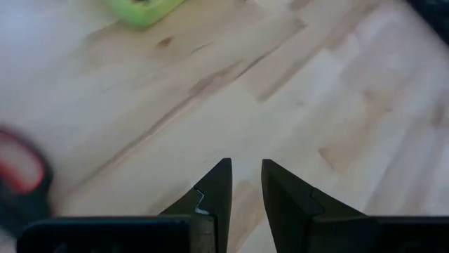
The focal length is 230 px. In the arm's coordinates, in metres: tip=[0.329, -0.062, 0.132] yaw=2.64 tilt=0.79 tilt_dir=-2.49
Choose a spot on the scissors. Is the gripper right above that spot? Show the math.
Scissors: at (43, 174)
Spot straight below the gripper: (187, 191)
Gap right in the picture: about -0.118 m
Gap up in the picture: about 0.009 m
Picture right, in the arm's axes = (cos(yaw), sin(yaw)) = (cos(2.64), sin(2.64)) = (-0.877, 0.481)
Picture up, in the arm's axes = (-sin(yaw), cos(yaw)) = (-0.481, -0.877)
Move = gap right * picture right + gap up * picture up = -0.118 * (-0.877, 0.481) + 0.009 * (-0.481, -0.877) = (0.099, -0.065) m
New position = tip + move = (0.329, -0.062) + (0.099, -0.065) = (0.428, -0.127) m
Distance to move = sqrt(0.099^2 + (-0.065)^2) = 0.118 m
Lined up (within 0.02 m)? 0.118 >= 0.02, so no
